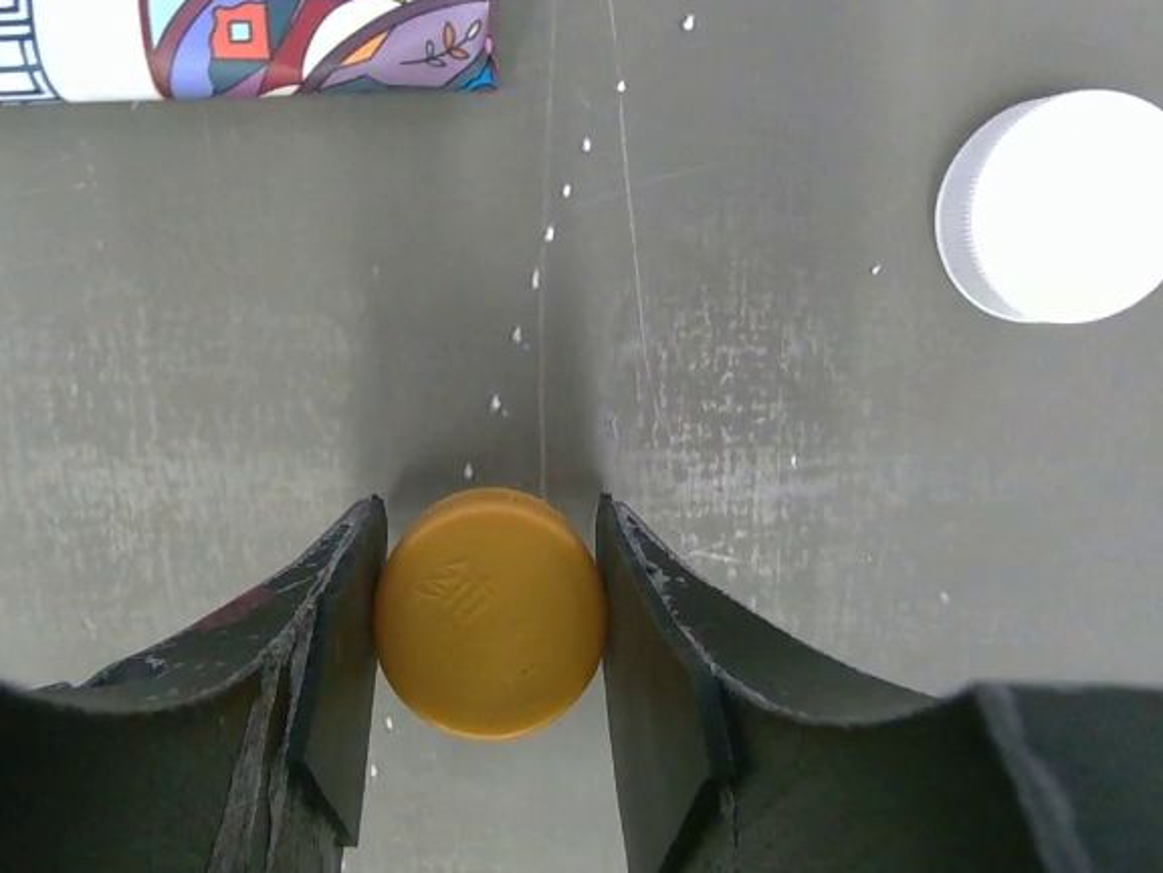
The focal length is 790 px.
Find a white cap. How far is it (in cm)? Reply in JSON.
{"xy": [1048, 221], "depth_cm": 13.7}
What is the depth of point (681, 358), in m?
0.151
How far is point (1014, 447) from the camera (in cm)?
15.4
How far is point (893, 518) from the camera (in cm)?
15.7
